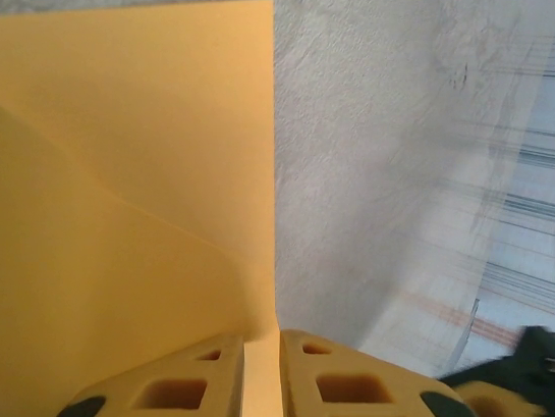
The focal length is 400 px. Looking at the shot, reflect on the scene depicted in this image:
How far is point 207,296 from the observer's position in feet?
0.268

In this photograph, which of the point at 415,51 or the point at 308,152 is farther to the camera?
the point at 415,51

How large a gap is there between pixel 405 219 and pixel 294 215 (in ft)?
0.333

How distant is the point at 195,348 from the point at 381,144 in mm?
94

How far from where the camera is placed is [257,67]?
76mm

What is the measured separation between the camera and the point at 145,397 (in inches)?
2.64

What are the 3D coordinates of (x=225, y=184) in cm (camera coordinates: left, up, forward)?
(1.0, 0.5, 7.7)

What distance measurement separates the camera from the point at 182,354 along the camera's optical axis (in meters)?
0.078

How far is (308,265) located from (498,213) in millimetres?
500

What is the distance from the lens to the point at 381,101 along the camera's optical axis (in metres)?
0.129

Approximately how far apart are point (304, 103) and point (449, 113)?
0.133m

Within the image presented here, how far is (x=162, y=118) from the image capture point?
6.1 centimetres

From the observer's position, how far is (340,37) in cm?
9.8

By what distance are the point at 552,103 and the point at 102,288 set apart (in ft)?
2.003

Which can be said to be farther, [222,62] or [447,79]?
[447,79]

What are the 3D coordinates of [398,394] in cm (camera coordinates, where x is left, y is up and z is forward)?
(-1.9, -2.9, 6.4)

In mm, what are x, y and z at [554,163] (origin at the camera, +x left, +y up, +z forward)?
(-365, 59, 539)

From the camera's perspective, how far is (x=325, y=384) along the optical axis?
0.072 meters

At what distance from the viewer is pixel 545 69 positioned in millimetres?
510

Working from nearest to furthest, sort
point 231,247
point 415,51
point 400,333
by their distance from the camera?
point 231,247 → point 415,51 → point 400,333

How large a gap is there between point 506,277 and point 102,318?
2.234 feet

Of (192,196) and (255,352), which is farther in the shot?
(255,352)

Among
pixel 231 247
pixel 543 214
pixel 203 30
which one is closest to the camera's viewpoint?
pixel 203 30
